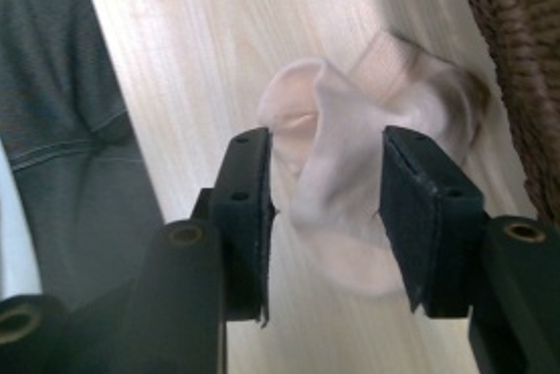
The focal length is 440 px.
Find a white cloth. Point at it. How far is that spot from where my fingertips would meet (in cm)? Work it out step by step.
Where the fingertips would meet: pixel (322, 170), depth ~ 11.2 cm
White cloth: pixel (328, 112), depth ~ 17.4 cm
Forward = object depth - fingertip depth = 17.4 - 11.2 = 6.2 cm
Right of the fingertips ~ 0.7 cm
Down from the fingertips ~ -1.9 cm
Total distance = sqrt(forward**2 + right**2 + down**2) = sqrt(6.2**2 + 0.7**2 + (-1.9)**2) = 6.5 cm
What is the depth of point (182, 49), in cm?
22.1
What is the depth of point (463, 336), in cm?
19.8
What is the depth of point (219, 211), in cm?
7.6
